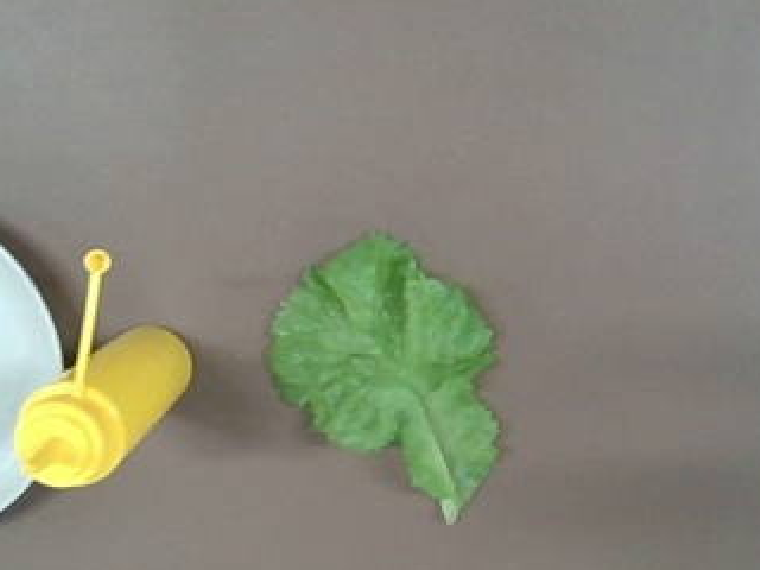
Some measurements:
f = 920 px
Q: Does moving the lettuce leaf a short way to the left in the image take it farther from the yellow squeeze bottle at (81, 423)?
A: No
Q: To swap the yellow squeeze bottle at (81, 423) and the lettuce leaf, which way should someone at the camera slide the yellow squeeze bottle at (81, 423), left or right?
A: Right
